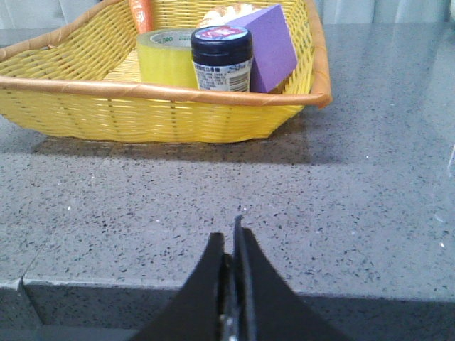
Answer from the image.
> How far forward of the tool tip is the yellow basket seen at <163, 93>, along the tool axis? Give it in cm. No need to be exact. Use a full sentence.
Looking down the gripper's axis, the fingertips are behind the yellow basket seen at <163, 93> by 14 cm.
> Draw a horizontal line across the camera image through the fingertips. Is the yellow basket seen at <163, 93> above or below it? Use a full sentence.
The yellow basket seen at <163, 93> appears above the fingertips in the camera image.
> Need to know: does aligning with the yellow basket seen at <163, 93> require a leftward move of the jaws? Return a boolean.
true
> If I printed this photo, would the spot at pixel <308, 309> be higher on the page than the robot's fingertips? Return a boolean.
False.
